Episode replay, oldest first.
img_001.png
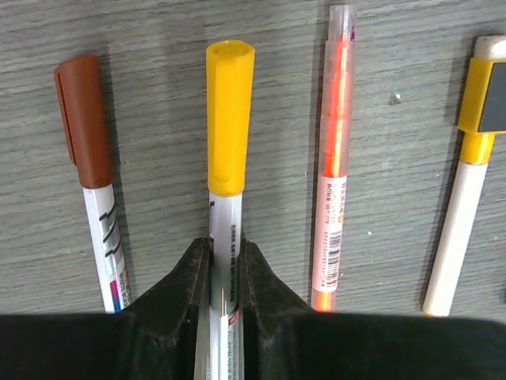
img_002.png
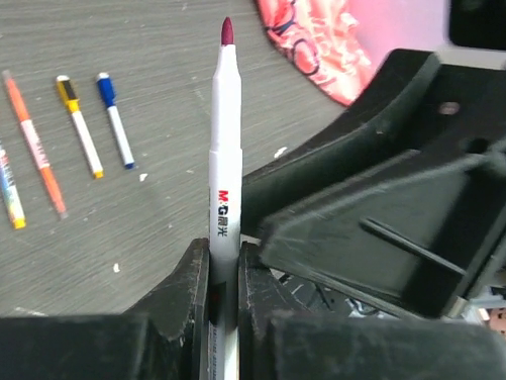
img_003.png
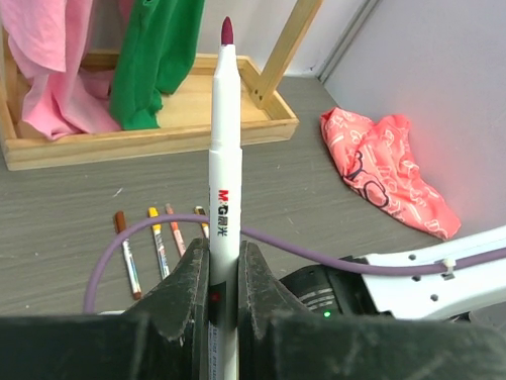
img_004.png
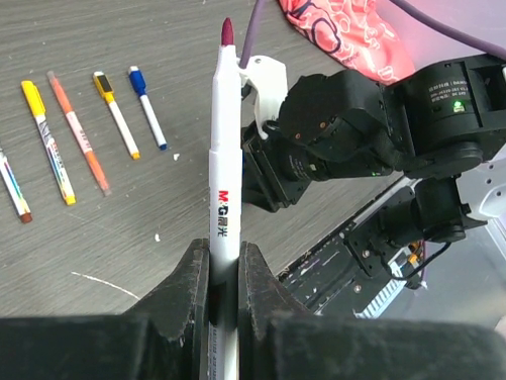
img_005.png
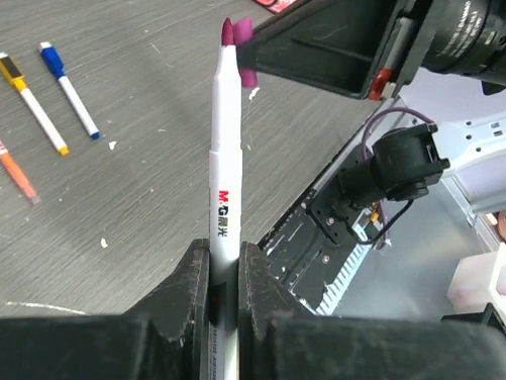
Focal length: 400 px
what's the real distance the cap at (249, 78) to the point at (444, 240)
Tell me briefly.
Around 24.3 inches, point to point.
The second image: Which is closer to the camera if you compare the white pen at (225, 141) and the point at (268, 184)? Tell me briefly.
The white pen at (225, 141) is nearer.
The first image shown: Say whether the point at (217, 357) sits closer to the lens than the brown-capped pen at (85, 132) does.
no
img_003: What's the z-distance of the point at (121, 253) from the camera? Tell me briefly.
Roughly 21.6 inches.
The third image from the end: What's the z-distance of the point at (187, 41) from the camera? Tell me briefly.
Approximately 28.8 inches.
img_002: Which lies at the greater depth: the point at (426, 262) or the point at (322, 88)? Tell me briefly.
The point at (322, 88).
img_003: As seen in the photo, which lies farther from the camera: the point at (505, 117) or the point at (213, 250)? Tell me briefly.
the point at (505, 117)
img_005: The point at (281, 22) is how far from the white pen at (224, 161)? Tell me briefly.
I get 6.0 inches.
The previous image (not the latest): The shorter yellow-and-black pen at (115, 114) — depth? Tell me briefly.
The depth is 17.8 inches.
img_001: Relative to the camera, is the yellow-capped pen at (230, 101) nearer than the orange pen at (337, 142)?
yes
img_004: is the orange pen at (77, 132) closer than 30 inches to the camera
yes
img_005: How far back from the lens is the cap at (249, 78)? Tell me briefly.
Somewhere near 10.1 inches.
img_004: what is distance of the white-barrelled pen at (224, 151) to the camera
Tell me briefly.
4.5 inches, roughly.
